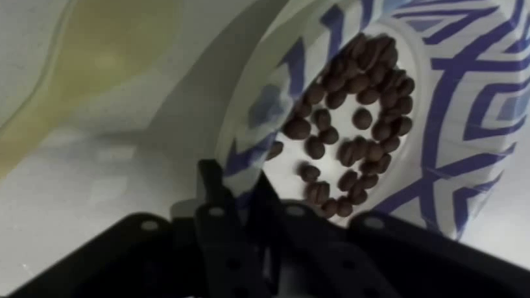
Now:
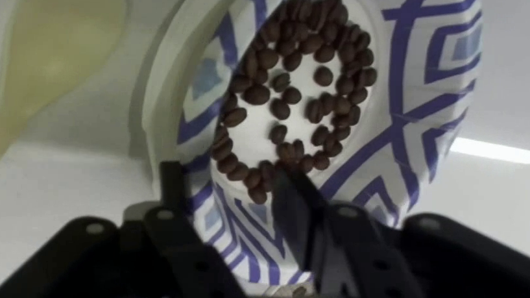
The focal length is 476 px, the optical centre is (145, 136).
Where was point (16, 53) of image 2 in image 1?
[68, 44]
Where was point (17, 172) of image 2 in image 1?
[43, 165]
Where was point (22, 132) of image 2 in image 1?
[56, 124]
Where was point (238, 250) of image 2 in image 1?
hidden
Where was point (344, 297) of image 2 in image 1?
on the gripper
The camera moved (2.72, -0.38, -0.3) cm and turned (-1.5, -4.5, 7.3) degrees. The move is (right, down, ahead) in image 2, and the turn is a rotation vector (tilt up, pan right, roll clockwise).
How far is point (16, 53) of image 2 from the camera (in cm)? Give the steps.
In image 1: (68, 44)
Lens distortion: small
Corrected for the turn = (68, 44) rotated by (1.5, 4.5, -7.3) degrees = (94, 40)
Shift in x = 94 − 16 = 78 px
Pixels from centre = 94 − 145 = -51 px
Depth = (focal length × move right − pixels from centre × move ahead) ÷ shift = (476 × 2.72 − (-51) × (-0.3)) ÷ 78 = (1294.72 − 15.3) ÷ 78 = 1279.42 ÷ 78 = 16.4 cm
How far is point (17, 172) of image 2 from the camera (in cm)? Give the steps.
In image 1: (43, 165)
Lens distortion: small
Corrected for the turn = (43, 165) rotated by (1.5, 4.5, -7.3) degrees = (85, 162)
Shift in x = 85 − 17 = 68 px
Pixels from centre = 85 − 145 = -60 px
Depth = (focal length × move right − pixels from centre × move ahead) ÷ shift = (476 × 2.72 − (-60) × (-0.3)) ÷ 68 = (1294.72 − 18) ÷ 68 = 1276.72 ÷ 68 = 18.8 cm
